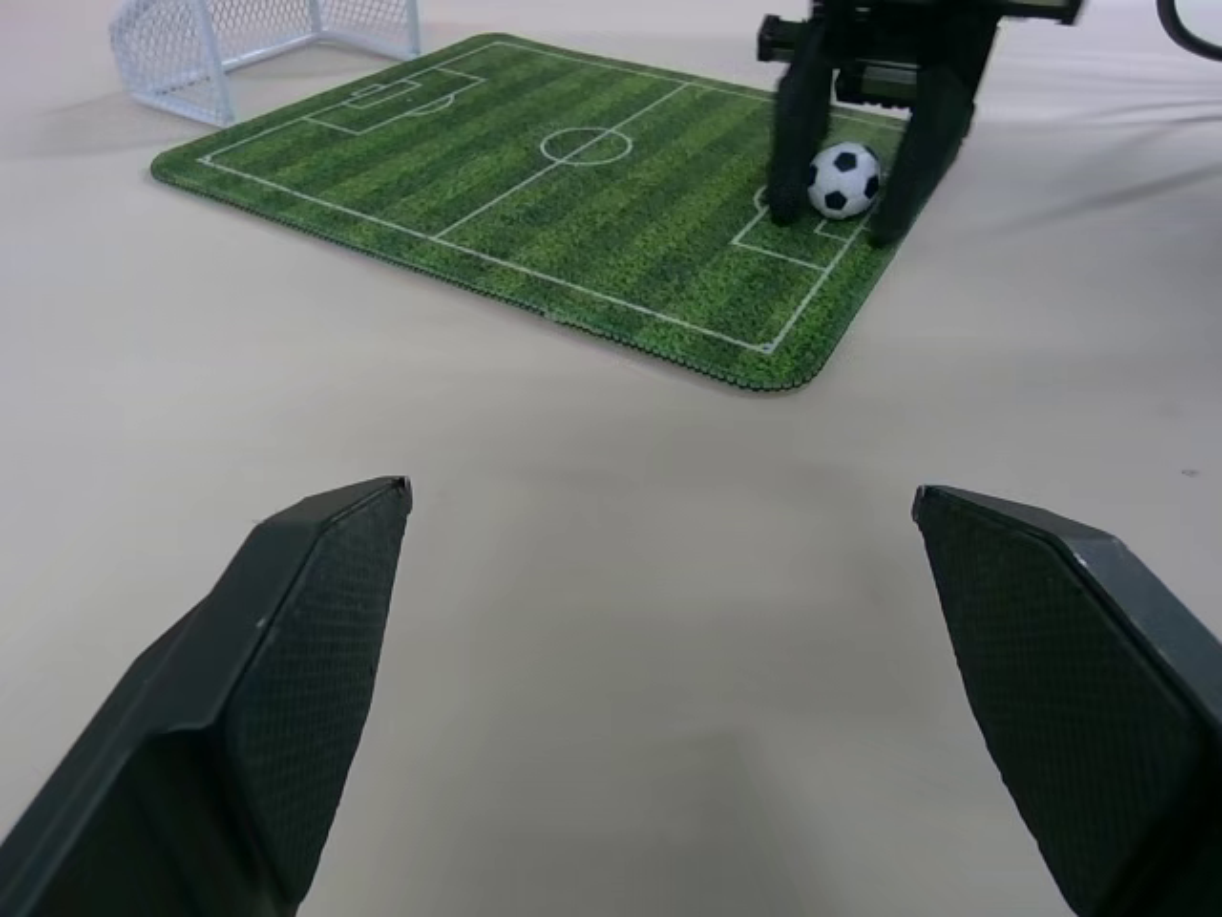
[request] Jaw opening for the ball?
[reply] 0.022 metres
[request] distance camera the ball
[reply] 0.227 metres
